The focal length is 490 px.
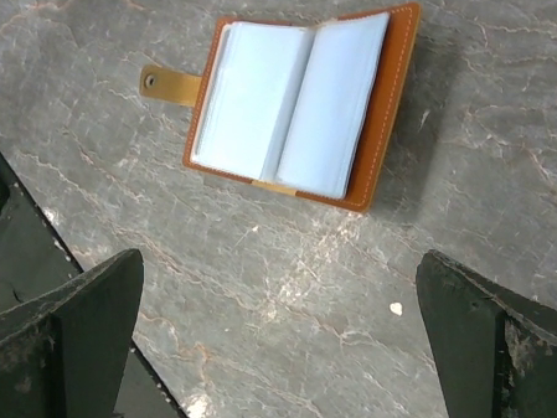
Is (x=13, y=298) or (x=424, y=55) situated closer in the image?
(x=424, y=55)

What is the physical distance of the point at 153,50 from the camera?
0.360m

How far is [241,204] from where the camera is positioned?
31.2 cm

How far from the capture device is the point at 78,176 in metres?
0.386

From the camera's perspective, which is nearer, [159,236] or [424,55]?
[424,55]

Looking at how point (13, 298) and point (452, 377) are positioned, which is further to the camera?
point (13, 298)

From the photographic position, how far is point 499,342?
0.308 feet

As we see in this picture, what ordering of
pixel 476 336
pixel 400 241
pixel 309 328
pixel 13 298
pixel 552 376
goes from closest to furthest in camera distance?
pixel 552 376
pixel 476 336
pixel 400 241
pixel 309 328
pixel 13 298

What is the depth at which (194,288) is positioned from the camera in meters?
0.324

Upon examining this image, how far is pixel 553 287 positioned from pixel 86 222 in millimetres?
319

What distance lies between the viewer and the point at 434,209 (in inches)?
10.04

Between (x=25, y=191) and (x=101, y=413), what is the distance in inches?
13.90

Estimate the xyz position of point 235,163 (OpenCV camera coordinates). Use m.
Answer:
(-0.027, -0.029, 0.303)

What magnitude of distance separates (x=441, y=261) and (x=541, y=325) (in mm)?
44

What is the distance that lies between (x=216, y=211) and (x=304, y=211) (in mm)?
64

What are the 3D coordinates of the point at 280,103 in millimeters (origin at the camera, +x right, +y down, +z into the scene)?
(2, -63, 290)

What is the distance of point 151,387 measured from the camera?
1.090 feet

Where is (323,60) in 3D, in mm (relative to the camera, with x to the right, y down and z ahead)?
(25, -83, 271)

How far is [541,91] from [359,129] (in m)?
0.092

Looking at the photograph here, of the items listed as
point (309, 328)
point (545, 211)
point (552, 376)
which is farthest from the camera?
point (309, 328)

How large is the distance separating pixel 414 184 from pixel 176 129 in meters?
0.172

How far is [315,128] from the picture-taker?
10.44 inches

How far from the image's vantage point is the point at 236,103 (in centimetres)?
30.6
